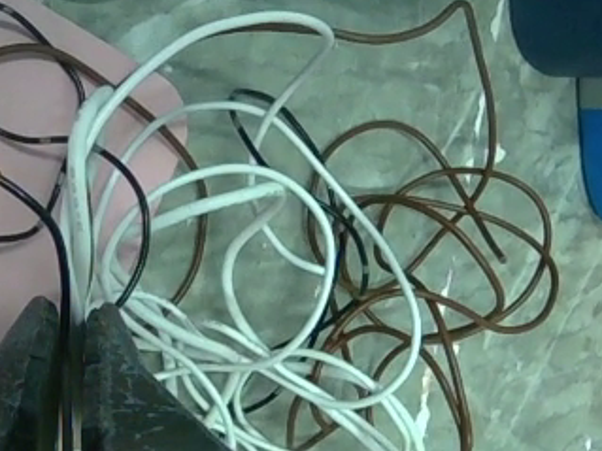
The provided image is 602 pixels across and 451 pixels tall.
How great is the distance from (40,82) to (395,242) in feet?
0.380

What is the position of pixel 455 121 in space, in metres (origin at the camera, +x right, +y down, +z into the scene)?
(0.043, -0.030, 0.252)

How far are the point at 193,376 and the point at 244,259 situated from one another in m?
0.033

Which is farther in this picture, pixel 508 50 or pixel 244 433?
pixel 508 50

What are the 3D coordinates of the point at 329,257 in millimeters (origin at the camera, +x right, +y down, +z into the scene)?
(6, 8, 223)

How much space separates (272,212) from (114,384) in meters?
0.120

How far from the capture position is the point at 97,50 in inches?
6.99

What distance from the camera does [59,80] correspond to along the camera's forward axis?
0.568 ft

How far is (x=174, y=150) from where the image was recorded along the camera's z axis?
193 mm

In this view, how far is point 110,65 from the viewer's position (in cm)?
18.0

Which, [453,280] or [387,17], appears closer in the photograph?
[387,17]

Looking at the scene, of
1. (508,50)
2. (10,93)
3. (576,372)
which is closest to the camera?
(10,93)

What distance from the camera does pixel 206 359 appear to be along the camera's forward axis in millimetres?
207

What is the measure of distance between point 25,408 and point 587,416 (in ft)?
0.863

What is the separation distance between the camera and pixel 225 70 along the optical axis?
0.659 feet

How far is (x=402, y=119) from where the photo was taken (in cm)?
23.9

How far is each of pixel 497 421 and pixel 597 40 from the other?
0.122 meters

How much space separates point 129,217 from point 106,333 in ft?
0.230

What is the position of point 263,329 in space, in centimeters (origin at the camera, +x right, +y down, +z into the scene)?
(-1.1, 2.7, 22.0)

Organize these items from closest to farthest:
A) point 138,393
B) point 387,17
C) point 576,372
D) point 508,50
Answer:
point 138,393
point 387,17
point 508,50
point 576,372

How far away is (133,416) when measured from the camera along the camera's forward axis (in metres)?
0.087

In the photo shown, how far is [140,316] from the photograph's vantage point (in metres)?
0.188
